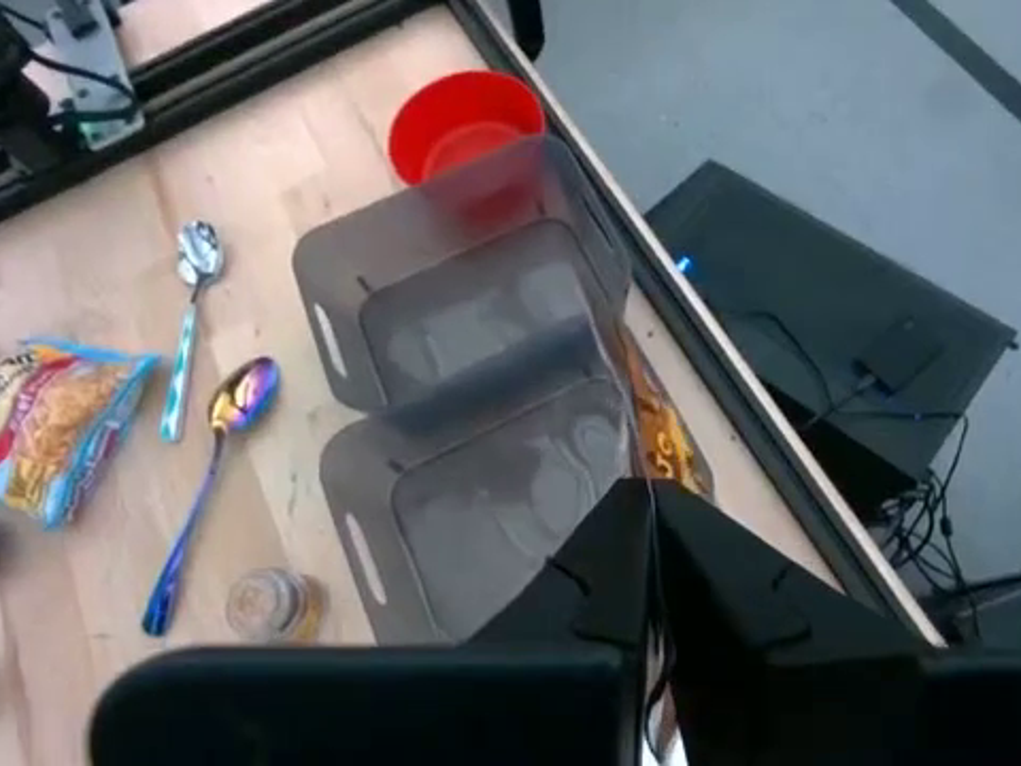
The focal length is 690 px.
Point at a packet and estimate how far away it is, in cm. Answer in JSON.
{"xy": [32, 443], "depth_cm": 45.5}
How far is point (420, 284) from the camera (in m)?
0.516
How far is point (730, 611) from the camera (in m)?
0.065
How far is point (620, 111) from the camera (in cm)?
161.5
